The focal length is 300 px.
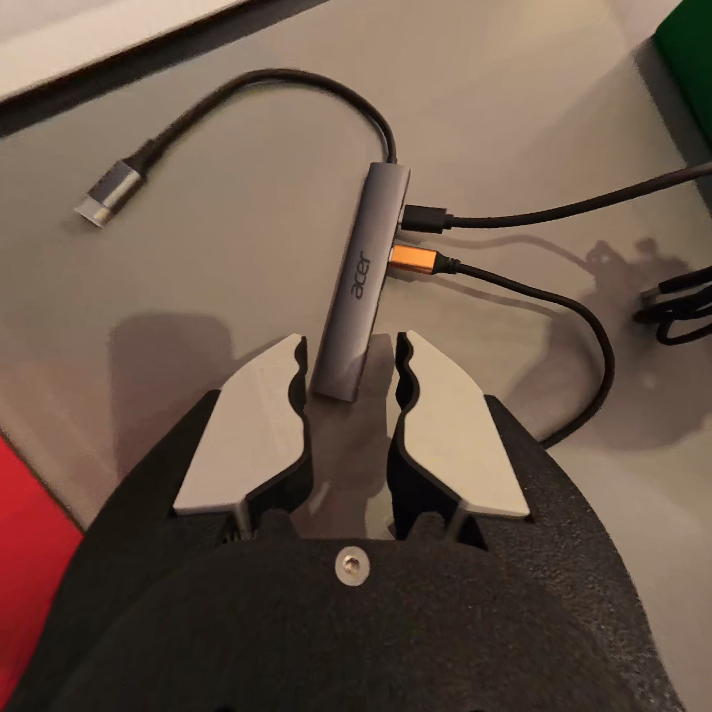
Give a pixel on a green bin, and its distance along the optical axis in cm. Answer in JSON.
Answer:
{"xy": [688, 77], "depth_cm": 19.8}

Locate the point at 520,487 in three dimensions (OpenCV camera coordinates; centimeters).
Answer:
(3.6, 2.9, 6.6)

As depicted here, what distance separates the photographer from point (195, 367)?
0.454 ft

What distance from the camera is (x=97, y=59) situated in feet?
0.43

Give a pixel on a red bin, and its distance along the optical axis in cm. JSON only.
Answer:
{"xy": [26, 528], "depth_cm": 11.5}

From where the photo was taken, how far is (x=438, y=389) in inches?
3.70

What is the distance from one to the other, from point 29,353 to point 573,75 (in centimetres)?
33.2

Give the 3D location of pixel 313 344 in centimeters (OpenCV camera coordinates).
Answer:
(-2.2, -0.6, 15.0)

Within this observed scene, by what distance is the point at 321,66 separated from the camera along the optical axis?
0.515 feet

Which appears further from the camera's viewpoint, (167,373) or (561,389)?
(561,389)

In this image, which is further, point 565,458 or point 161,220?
point 565,458

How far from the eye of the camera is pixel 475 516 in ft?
0.20

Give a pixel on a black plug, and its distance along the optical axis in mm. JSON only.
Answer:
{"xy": [423, 221], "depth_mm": 148}

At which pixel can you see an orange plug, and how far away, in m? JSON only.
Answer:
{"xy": [414, 261], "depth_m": 0.146}

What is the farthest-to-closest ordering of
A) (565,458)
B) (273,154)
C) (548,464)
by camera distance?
(565,458) > (273,154) > (548,464)

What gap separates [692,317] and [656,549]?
144mm

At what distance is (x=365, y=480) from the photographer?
15.2 cm

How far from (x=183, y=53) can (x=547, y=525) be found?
232 mm

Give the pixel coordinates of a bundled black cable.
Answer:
(678, 312)

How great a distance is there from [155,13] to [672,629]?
0.44 metres

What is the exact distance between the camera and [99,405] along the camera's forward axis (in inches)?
5.12

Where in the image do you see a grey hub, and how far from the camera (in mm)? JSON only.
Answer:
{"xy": [358, 285], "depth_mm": 145}

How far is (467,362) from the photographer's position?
0.17 m
